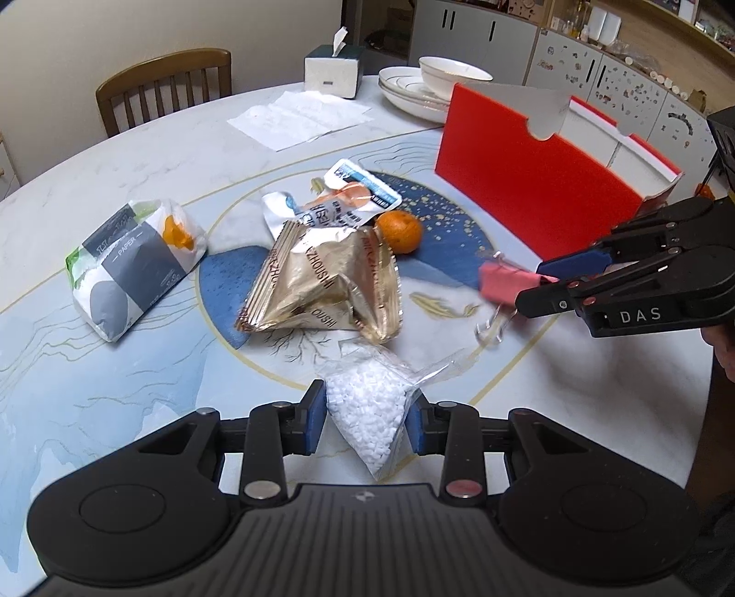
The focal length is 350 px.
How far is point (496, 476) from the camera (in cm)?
16.5
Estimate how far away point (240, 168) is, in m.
0.334
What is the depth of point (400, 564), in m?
0.042
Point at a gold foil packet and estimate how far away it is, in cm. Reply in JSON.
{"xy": [320, 278], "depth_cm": 19.5}
